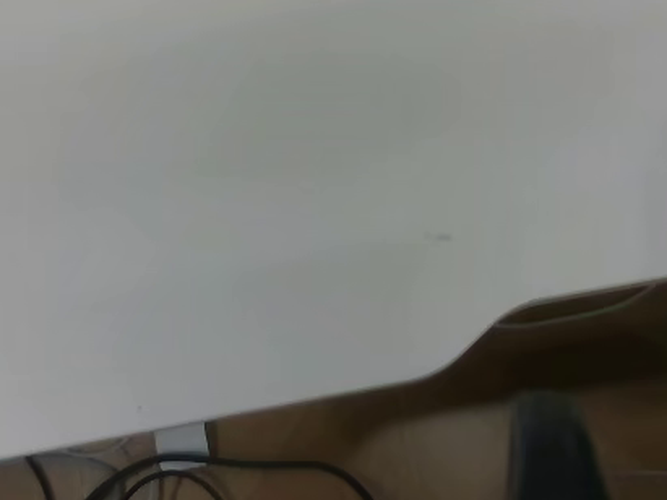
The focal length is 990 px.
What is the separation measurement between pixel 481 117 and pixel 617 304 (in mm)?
895

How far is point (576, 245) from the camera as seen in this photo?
0.442m

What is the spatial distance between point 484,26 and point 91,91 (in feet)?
0.613

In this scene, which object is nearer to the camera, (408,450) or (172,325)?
(172,325)

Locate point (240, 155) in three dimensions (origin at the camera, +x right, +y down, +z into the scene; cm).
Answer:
(-4.3, -4.4, 46.2)

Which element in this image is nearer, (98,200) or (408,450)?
(98,200)

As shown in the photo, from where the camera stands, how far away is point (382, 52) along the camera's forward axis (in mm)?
467

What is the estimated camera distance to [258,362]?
17.41 inches

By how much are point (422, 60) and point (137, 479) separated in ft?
3.340

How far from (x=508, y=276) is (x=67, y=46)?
23.4 centimetres

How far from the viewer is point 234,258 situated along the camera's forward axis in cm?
45.3

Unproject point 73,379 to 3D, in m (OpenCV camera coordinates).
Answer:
(-0.114, 0.057, 0.447)

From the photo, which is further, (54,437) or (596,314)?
(596,314)

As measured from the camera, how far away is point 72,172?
0.466m

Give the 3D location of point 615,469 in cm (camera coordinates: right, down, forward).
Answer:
(35.8, 27.9, 125.3)

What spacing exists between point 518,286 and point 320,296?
0.089 metres

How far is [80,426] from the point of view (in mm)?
442

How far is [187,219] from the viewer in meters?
0.458

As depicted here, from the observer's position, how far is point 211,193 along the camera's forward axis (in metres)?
0.459

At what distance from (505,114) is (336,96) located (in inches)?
3.11

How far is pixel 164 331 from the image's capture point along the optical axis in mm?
448
